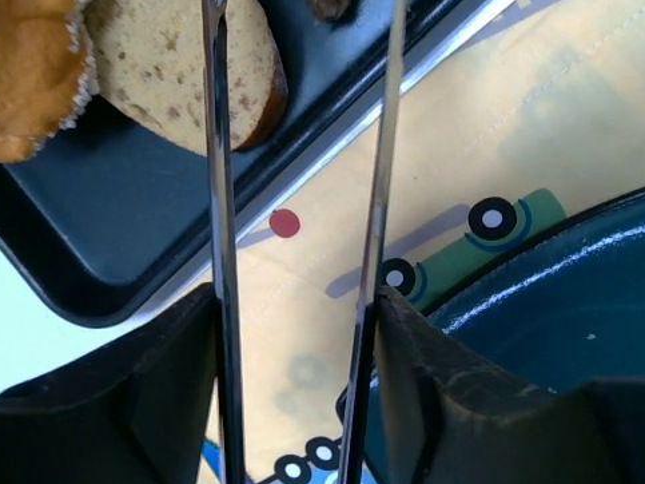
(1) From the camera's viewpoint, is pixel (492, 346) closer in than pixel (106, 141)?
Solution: yep
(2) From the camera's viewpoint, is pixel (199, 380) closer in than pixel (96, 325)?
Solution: yep
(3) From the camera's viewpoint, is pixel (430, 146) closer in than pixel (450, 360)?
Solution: nope
